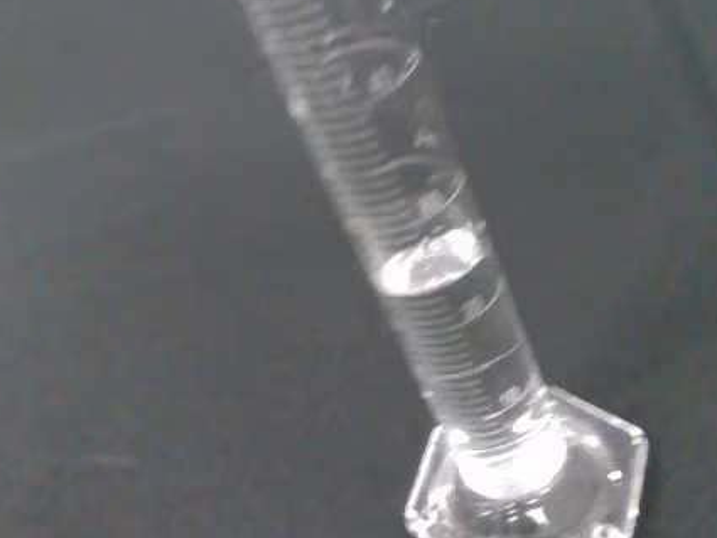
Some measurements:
Which is farther out, the spot at pixel 71,358 or the spot at pixel 442,9?
the spot at pixel 442,9
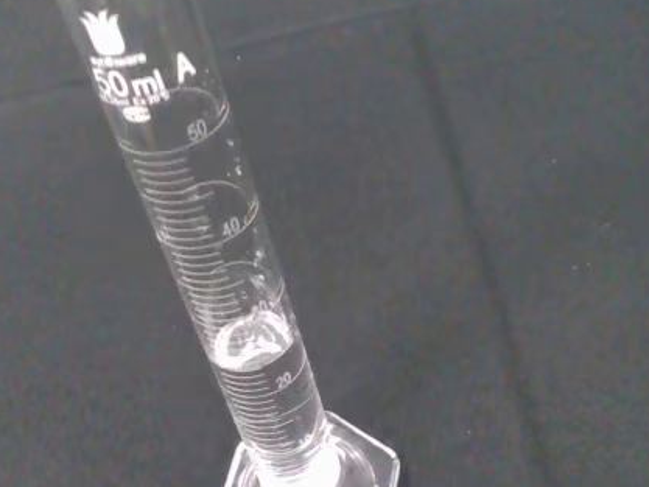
Which is farther out, the spot at pixel 466,224 or the spot at pixel 72,175?
the spot at pixel 72,175
